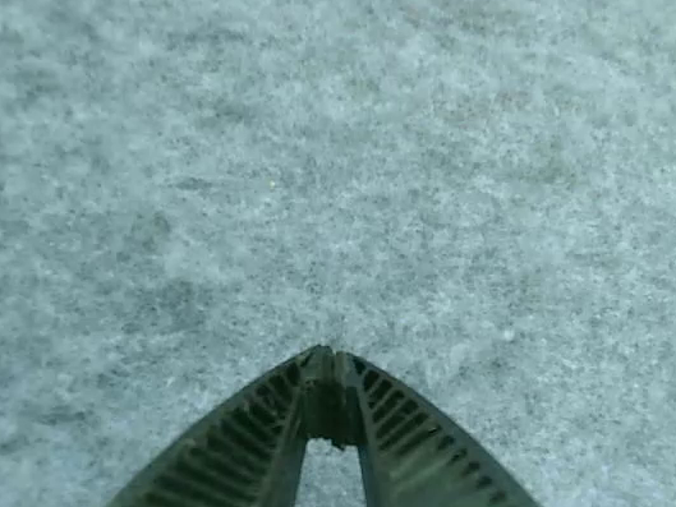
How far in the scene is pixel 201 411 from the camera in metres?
0.133

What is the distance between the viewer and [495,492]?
0.267 feet

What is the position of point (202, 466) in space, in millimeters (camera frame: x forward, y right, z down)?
(87, -20, 32)

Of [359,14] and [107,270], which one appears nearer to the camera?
[107,270]

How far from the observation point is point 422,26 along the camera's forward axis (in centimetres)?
15.9

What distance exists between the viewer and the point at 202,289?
13.8cm

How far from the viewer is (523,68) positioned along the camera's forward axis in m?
0.162

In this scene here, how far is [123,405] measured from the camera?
13.1 centimetres

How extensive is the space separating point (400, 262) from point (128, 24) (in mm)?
90

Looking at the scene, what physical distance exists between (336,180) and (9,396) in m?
0.088

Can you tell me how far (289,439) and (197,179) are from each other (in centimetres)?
7.2

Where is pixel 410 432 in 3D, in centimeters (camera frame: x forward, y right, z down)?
(9.5, 1.2, 3.0)

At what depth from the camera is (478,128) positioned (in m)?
0.156

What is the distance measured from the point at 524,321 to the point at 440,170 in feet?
0.149

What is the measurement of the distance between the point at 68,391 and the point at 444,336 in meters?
0.087

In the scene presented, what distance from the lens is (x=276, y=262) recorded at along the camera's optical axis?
142 millimetres

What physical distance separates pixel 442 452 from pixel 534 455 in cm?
6.5

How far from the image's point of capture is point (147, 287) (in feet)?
0.447

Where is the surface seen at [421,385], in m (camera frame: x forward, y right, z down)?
(0.141, 0.021, 0.033)
